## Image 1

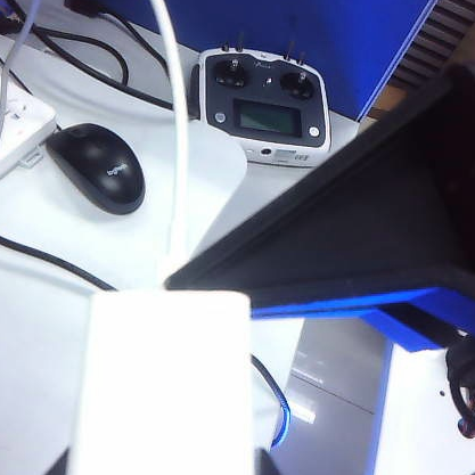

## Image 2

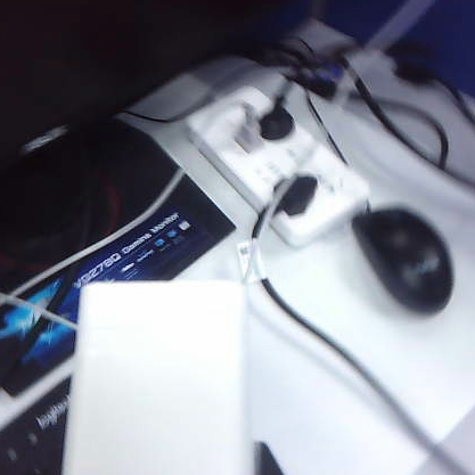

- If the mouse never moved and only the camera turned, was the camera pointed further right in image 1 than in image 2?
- Yes
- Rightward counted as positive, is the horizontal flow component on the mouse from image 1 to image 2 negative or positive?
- Positive
